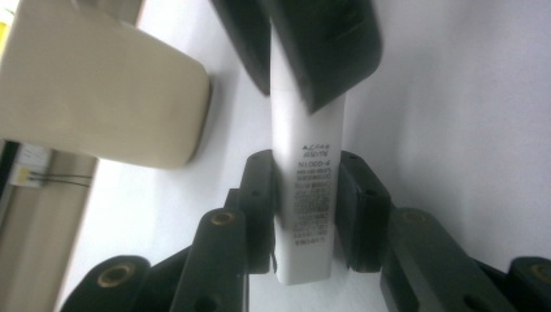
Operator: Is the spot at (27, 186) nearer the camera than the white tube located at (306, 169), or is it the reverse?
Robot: the white tube located at (306, 169)
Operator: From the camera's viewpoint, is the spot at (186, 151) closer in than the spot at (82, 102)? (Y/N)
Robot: N
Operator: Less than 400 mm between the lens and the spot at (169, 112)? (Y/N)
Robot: Y
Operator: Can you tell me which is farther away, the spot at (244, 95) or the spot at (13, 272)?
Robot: the spot at (13, 272)
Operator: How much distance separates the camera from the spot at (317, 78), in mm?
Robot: 73 mm
